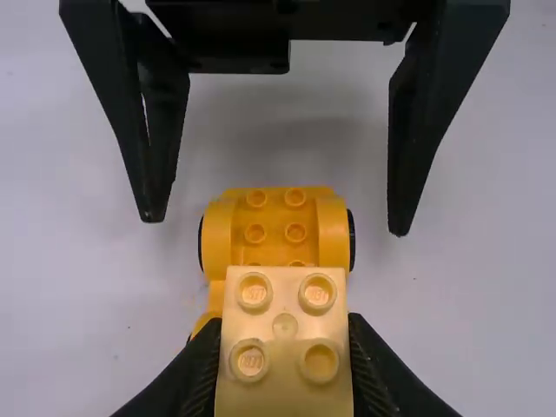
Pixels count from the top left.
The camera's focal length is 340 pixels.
Q1. More than 4 inches between the camera and pixel [174, 39]? Yes or no?
A1. Yes

Q2. More than 20 inches between the camera and pixel [25, 51]? Yes or no?
A2. No

Q3. More than 2 inches between the camera and pixel [109, 95]? Yes or no?
A3. Yes

Q4. More than 15 inches between the camera and pixel [415, 241]? Yes or no?
A4. No

Q5. More than 5 inches between the camera and pixel [233, 338]? Yes or no?
A5. No

